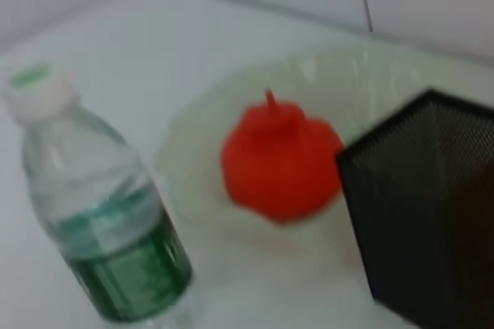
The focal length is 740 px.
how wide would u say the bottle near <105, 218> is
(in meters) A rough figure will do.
0.06 m
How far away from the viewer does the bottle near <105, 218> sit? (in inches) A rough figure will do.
15 in
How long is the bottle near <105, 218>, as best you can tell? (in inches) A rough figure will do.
6 in
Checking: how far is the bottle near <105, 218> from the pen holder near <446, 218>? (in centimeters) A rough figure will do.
18 cm
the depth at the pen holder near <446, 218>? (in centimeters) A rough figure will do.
32 cm
